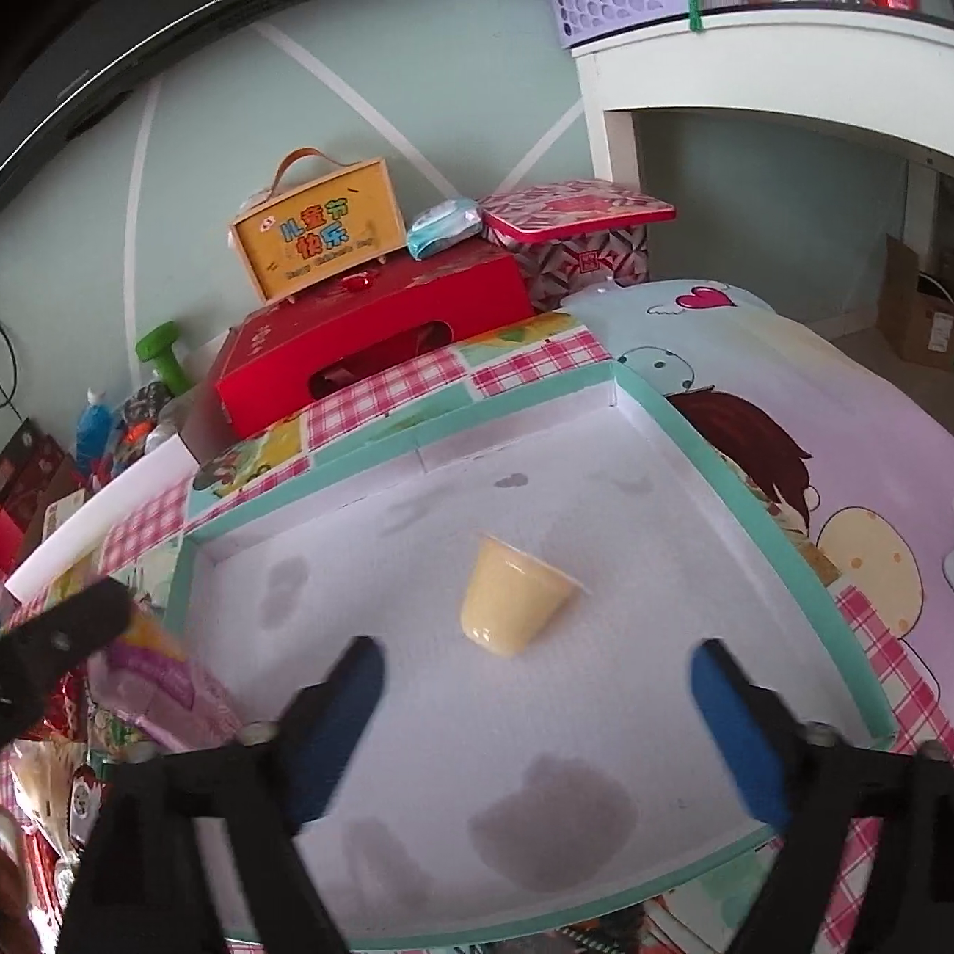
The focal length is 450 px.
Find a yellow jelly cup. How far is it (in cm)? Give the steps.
Position in the image: (511, 596)
Opposite edges: (490, 652), (535, 558)
Span in the image = √((535 − 490)² + (652 − 558)²) = 104 px
Real span ≈ 4.1 cm
Depth = focal length × real span / span in the image = 450 × 4.1 / 104 = 17.7 cm
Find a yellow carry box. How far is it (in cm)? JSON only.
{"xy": [319, 228], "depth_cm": 42.0}
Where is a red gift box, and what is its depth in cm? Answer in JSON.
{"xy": [378, 337], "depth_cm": 40.0}
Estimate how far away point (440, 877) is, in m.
0.12
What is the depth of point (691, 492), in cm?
20.7
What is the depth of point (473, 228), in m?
0.44
